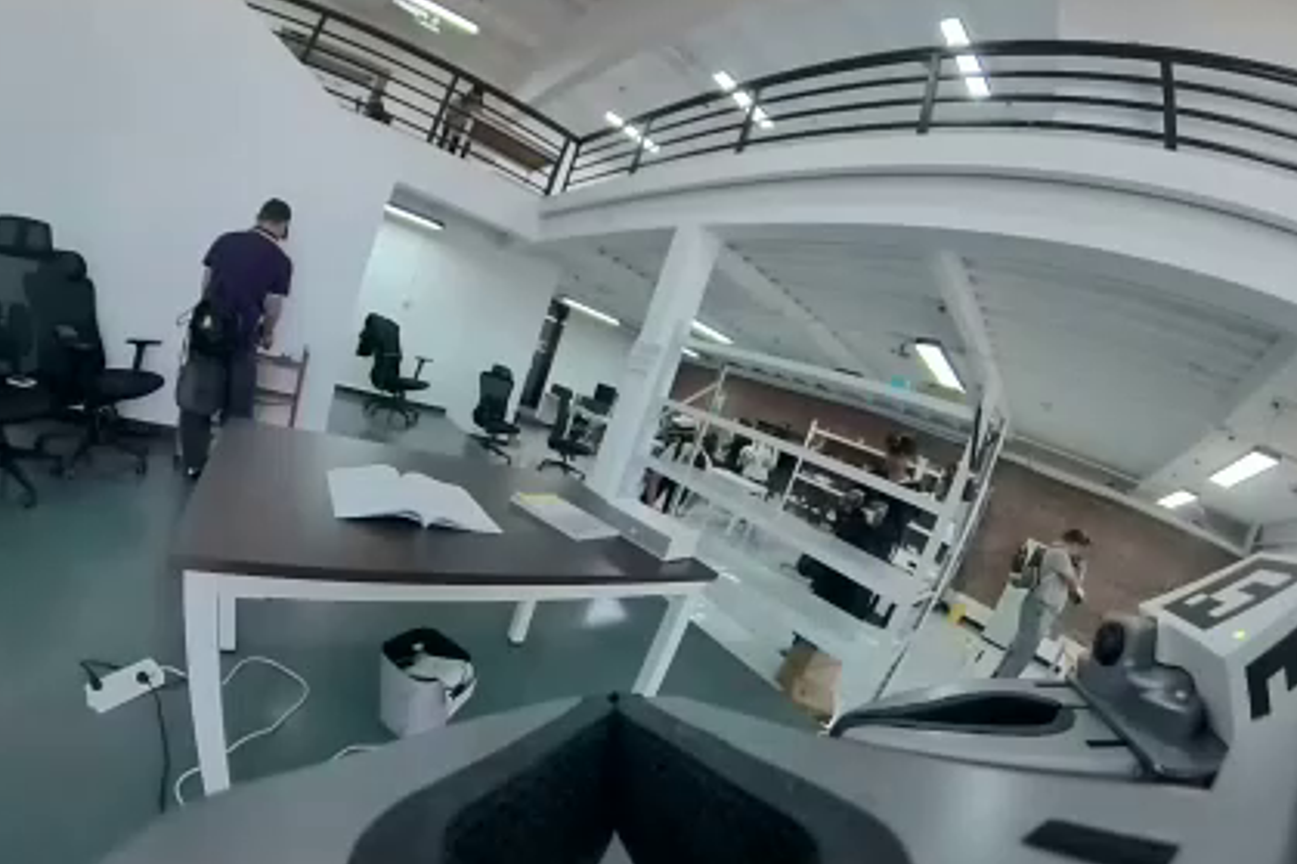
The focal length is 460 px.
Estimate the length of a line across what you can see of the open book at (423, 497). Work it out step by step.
Actual size ≈ 35.9 cm
Edges: (328, 488), (476, 503)
Size in the image = √((476 - 328)² + (503 - 488)²) = 149 px
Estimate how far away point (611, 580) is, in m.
1.056
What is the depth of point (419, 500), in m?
1.048
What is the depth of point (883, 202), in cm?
194.3
